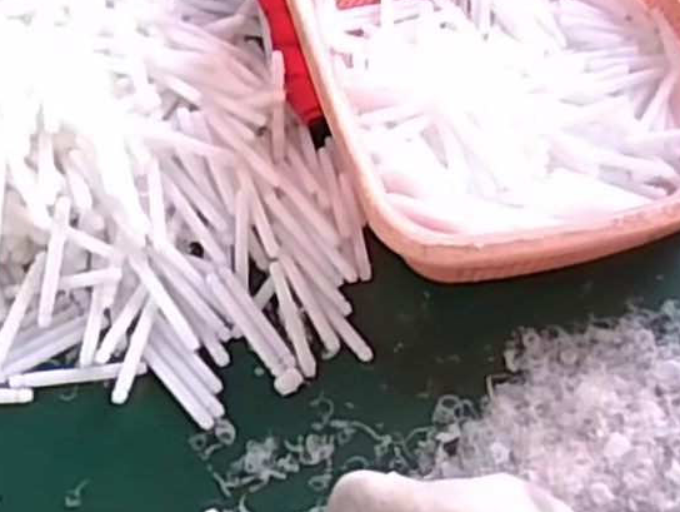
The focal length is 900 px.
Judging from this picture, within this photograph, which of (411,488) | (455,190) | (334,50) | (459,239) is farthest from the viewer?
(334,50)

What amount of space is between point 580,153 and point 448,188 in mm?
72

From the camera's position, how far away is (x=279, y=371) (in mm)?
416

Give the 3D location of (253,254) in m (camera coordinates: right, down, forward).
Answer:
(-0.041, -0.001, 0.441)

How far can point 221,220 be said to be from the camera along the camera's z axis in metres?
0.444

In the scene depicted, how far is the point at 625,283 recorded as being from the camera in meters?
0.437

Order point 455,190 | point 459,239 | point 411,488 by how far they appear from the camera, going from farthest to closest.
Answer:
1. point 455,190
2. point 459,239
3. point 411,488

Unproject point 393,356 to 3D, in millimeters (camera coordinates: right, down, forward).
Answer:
(25, 47, 422)

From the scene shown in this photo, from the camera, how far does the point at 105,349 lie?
1.379 feet

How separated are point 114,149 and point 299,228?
9.5cm

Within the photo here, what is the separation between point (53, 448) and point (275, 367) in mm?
101

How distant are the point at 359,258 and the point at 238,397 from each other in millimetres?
89

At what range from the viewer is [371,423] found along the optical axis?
1.327 feet

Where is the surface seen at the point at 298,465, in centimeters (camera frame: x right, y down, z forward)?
(-1.7, 8.9, 39.2)

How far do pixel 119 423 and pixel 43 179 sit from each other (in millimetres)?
118

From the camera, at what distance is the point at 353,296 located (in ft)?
1.430

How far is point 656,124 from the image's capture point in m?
0.442

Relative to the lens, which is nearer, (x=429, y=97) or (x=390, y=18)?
(x=429, y=97)

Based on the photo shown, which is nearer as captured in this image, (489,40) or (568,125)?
(568,125)

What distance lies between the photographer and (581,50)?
475 mm

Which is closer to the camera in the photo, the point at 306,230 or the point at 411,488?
the point at 411,488

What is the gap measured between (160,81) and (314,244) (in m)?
0.119

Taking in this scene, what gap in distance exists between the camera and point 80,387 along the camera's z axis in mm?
416
